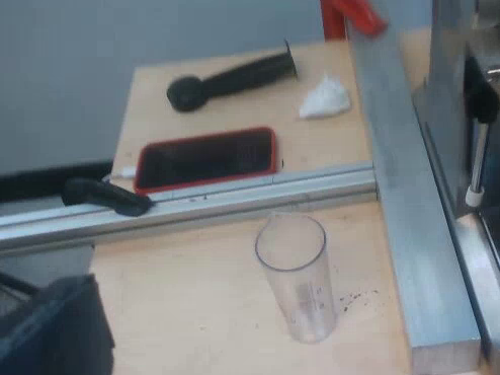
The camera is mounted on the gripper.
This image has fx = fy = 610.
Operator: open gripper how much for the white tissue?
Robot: 5 cm
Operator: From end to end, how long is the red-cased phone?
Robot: 15 cm
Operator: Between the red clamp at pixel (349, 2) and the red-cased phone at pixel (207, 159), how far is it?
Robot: 26 cm
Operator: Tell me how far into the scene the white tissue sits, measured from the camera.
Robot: 69 cm
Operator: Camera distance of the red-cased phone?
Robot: 66 cm
